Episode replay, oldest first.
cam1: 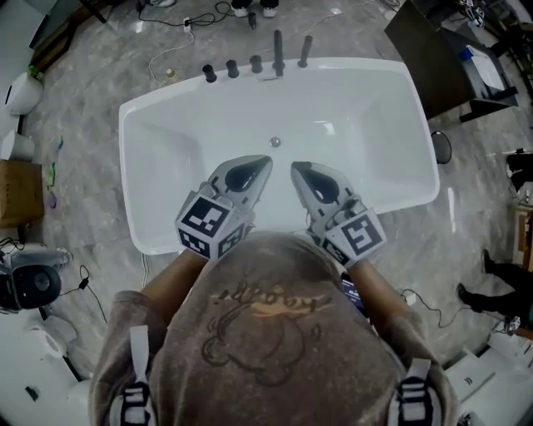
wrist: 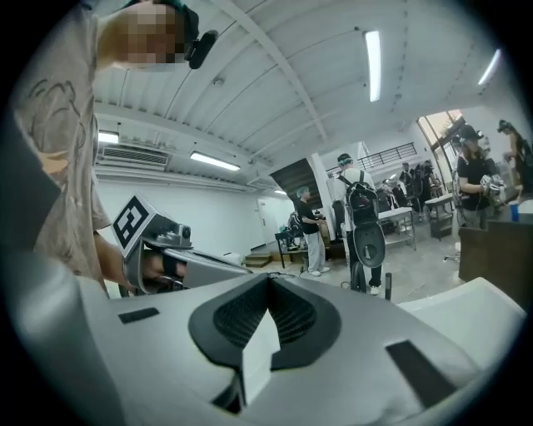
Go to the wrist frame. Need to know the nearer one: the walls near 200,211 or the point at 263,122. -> The point at 263,122
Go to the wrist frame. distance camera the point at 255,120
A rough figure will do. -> ~1.6 metres
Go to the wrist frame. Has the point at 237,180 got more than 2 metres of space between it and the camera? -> Yep
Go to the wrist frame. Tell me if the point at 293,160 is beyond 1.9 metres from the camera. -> Yep
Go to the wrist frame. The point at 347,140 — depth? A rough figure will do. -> ~2.3 metres
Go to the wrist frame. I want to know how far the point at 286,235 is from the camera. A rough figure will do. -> ~2.7 metres
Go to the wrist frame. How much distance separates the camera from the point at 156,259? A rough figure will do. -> ~0.1 metres
